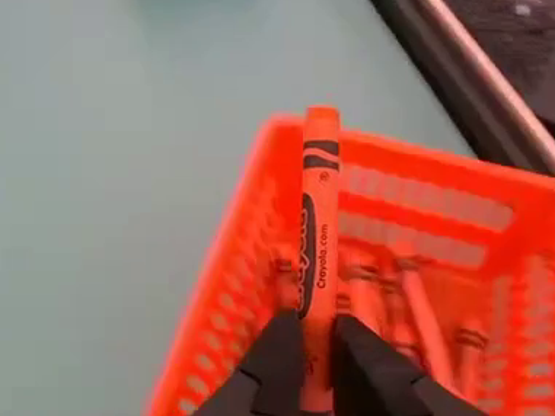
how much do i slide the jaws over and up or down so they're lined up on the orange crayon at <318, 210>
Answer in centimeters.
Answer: 0.1 cm to the left, then 3.0 cm up.
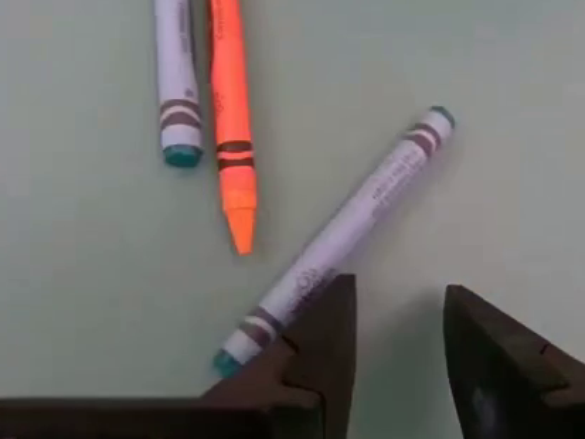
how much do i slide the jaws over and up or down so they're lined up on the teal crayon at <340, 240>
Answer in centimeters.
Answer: 1.3 cm to the left, then 1.6 cm up.
